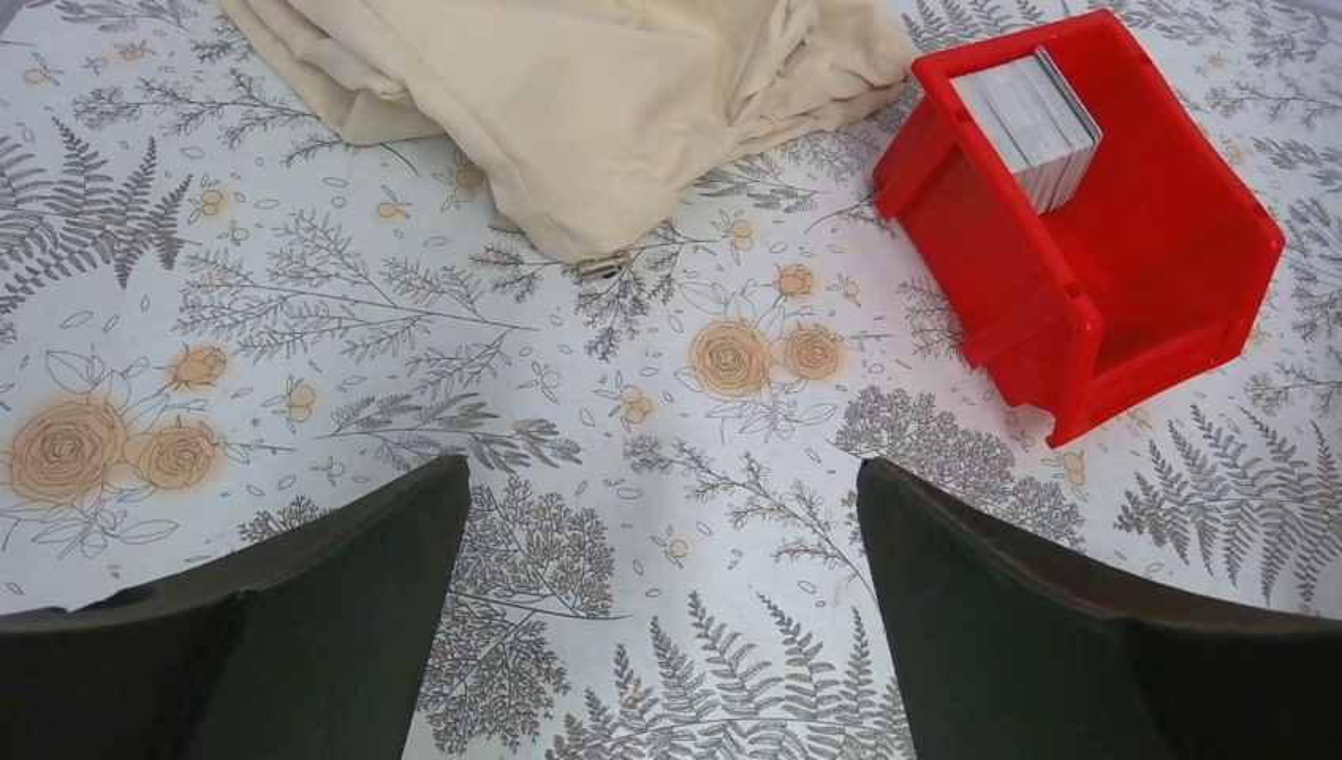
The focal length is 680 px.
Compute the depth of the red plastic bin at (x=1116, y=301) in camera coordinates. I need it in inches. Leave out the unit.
14.2

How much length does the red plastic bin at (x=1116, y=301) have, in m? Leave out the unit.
0.186

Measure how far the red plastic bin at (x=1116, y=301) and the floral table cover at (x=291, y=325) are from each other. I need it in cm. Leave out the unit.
41.1

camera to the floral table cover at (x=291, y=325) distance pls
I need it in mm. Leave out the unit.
301

